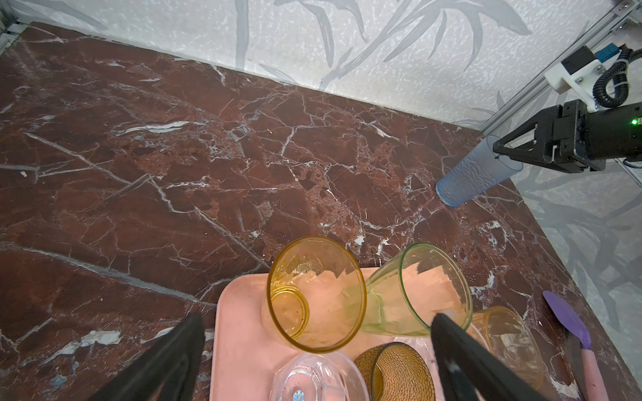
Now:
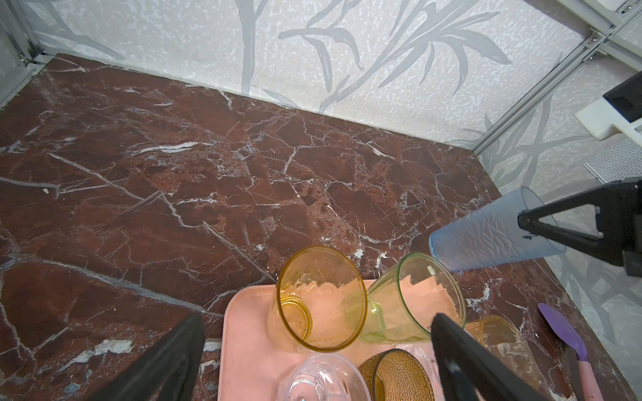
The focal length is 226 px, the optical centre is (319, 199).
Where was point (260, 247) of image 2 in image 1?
[255, 233]
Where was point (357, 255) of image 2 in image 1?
[358, 241]
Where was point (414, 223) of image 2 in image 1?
[418, 208]
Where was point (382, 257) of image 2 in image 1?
[384, 243]
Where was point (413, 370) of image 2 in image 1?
[413, 363]
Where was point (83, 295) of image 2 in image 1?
[67, 285]
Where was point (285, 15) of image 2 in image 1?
out of view
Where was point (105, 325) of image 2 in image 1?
[91, 316]
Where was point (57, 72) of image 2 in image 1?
[32, 42]
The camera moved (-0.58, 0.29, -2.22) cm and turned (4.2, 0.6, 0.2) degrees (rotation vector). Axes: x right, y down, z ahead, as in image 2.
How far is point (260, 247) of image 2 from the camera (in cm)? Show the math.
In image 1: (255, 233)
Lens distortion: small
Corrected for the turn = (255, 233) rotated by (-4.2, -0.6, -0.2) degrees = (252, 251)
Parallax in x = 252 - 260 = -8 px, too small to triangulate
Depth by eye ≈ 35.0 cm
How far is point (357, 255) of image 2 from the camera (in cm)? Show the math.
In image 1: (358, 241)
Lens distortion: small
Corrected for the turn = (358, 241) rotated by (-4.2, -0.6, -0.2) degrees = (356, 258)
Parallax in y = 258 - 255 = 3 px, too small to triangulate
Depth by eye ≈ 40.2 cm
